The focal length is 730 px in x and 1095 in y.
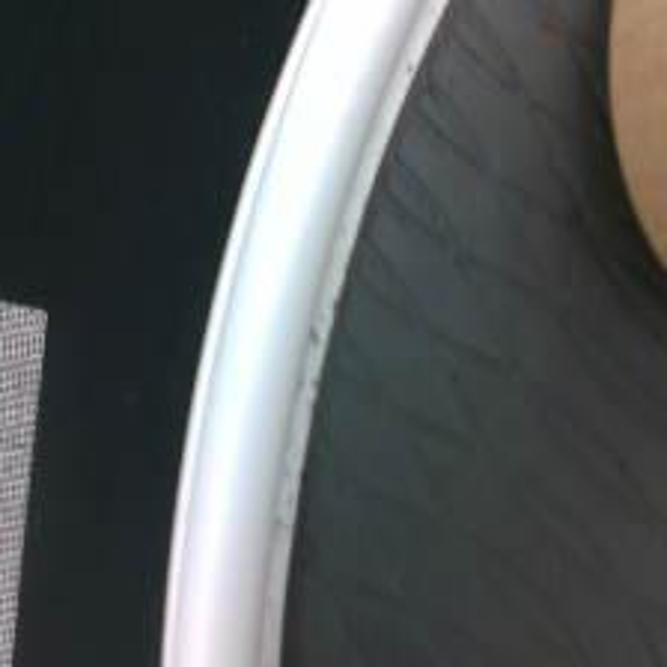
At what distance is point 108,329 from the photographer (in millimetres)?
281

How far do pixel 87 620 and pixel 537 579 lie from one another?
208 millimetres

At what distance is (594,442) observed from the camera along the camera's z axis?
123mm

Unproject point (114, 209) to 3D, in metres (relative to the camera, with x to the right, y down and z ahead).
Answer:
(-0.088, -0.032, 0.281)

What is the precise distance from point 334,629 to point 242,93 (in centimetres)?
19.9

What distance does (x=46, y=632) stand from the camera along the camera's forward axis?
0.277m

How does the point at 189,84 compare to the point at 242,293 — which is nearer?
the point at 242,293

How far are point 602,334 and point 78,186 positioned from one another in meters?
0.216

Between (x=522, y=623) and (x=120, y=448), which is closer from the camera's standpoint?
(x=522, y=623)

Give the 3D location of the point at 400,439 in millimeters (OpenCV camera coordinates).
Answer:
(9, 11, 117)

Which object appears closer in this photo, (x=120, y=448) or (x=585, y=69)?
(x=585, y=69)

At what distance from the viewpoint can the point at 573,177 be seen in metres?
0.121

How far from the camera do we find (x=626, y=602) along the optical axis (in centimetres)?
12.4

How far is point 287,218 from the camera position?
108 millimetres

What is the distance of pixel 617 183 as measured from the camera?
0.402 feet

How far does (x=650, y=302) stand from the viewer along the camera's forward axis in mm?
124

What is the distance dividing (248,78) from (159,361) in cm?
8.1

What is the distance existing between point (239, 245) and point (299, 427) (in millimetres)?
21

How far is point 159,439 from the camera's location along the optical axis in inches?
11.11

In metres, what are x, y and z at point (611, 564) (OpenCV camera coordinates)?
(0.045, 0.026, 0.124)

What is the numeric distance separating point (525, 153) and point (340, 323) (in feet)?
0.118
